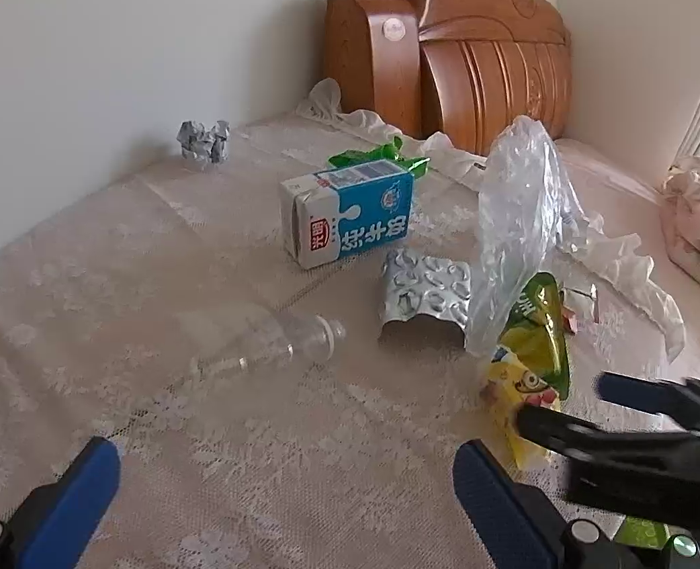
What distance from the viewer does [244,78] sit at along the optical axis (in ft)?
1.66

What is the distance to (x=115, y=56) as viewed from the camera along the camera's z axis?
35.3cm

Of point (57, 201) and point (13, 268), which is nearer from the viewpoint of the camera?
point (13, 268)

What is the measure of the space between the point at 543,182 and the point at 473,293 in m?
0.10

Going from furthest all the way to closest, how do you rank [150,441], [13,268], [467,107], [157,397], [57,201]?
1. [467,107]
2. [57,201]
3. [13,268]
4. [157,397]
5. [150,441]

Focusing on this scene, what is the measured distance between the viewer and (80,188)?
0.40 metres

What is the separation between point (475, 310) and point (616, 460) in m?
0.17

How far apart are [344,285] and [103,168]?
32.3 cm

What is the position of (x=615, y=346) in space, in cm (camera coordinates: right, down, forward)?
(25.0, 4.8, 32.6)

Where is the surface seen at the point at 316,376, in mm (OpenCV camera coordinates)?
(-22, 61, 269)

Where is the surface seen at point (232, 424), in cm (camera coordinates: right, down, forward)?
(-7.1, 8.5, 23.5)

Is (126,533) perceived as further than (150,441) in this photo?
No

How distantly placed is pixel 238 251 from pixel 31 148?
26.4cm

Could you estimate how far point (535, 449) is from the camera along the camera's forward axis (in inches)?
8.96

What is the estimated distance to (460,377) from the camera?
28.2 cm

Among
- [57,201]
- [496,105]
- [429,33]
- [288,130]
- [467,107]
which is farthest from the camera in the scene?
[496,105]

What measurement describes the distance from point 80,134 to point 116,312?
0.782ft

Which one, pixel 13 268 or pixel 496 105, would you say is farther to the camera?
pixel 496 105

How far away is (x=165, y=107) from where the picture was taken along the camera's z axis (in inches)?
17.26

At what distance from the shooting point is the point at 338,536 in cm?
19.5

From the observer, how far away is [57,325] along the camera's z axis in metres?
0.27

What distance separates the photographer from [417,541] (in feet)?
0.65

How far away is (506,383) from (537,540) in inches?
7.45
